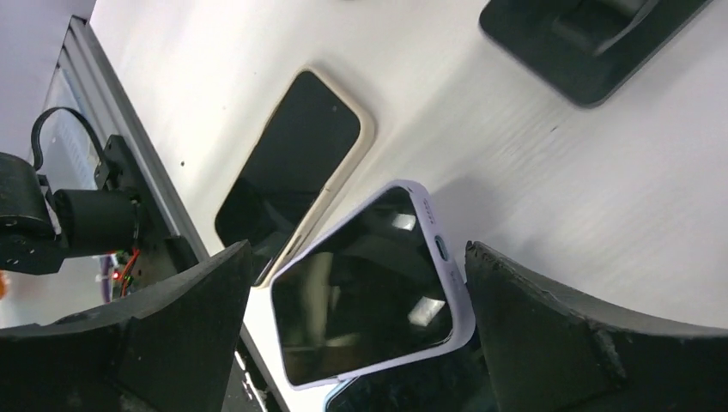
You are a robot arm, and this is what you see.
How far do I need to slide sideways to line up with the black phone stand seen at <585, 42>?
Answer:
0.069 metres right
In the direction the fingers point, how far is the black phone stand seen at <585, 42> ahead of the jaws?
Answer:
0.028 metres
